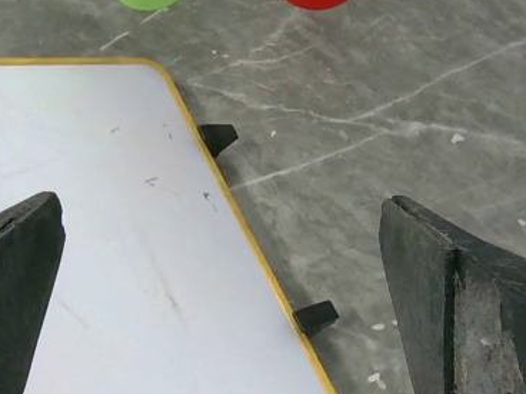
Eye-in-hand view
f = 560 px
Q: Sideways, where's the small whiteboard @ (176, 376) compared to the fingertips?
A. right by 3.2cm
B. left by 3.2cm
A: B. left by 3.2cm
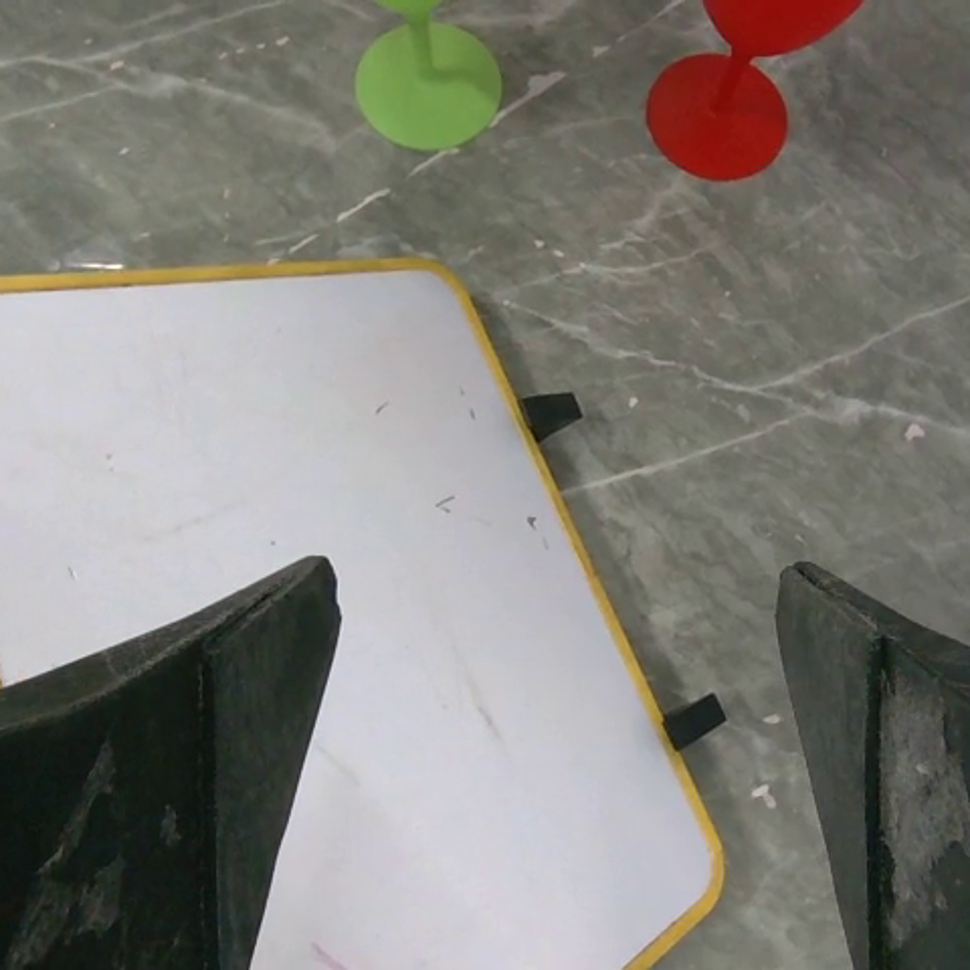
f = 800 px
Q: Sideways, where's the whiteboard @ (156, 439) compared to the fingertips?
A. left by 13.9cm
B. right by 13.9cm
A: A. left by 13.9cm
